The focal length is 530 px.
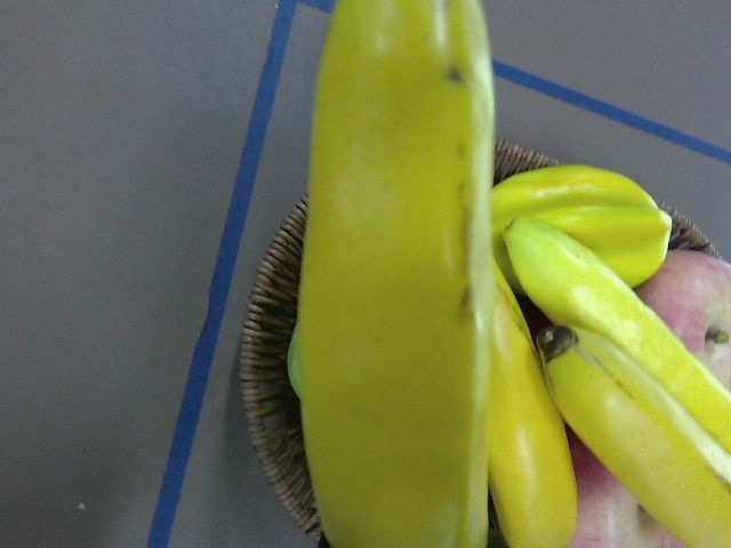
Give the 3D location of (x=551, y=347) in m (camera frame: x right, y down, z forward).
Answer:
(0.071, 0.029, 0.202)

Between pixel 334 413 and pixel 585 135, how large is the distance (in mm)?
312

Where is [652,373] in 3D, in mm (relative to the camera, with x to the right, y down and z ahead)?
(109, 39, 199)

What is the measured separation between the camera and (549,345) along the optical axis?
0.665 ft

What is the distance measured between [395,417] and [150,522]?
0.214 m

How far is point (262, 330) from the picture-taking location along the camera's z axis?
0.257 meters

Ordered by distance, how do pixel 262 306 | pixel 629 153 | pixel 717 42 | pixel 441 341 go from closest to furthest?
pixel 441 341 → pixel 262 306 → pixel 629 153 → pixel 717 42

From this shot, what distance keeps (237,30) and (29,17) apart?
104 mm

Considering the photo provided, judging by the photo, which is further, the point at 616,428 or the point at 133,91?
the point at 133,91

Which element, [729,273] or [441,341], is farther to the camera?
[729,273]

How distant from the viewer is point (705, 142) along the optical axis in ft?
1.259

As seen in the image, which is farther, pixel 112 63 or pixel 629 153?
pixel 629 153

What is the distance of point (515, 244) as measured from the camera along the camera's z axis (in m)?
0.224

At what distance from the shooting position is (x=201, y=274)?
281 mm

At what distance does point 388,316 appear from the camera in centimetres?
10.9

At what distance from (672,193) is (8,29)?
1.370ft

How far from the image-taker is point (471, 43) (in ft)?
0.372

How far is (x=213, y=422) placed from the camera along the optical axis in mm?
277

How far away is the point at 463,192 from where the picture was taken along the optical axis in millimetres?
110

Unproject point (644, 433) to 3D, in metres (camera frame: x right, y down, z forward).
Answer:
(0.099, 0.057, 0.187)

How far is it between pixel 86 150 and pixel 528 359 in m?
0.238

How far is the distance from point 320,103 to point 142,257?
0.191m

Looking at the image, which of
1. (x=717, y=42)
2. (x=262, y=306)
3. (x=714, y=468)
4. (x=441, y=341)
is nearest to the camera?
(x=441, y=341)
